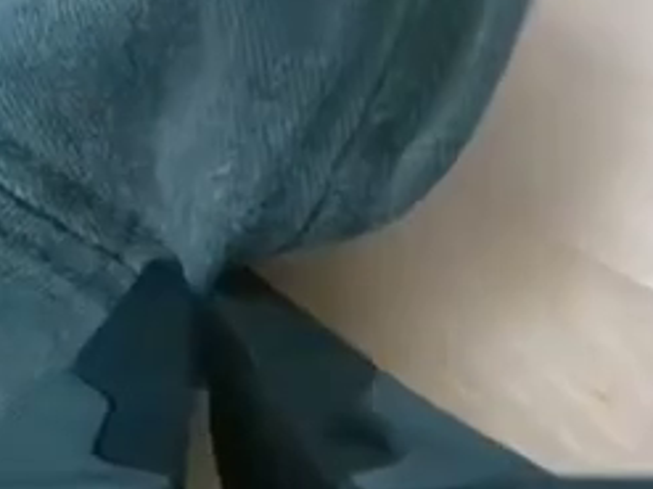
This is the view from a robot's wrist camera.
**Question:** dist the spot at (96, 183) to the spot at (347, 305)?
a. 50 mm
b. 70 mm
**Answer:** a

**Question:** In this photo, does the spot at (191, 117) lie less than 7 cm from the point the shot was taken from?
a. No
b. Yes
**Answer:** a

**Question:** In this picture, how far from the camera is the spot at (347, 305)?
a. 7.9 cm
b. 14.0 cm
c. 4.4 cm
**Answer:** b

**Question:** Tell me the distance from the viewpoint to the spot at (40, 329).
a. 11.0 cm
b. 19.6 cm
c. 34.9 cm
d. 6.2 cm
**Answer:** a

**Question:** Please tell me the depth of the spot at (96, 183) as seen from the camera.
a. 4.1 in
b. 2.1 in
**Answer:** a

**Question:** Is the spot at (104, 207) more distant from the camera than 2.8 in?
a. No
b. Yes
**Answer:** b

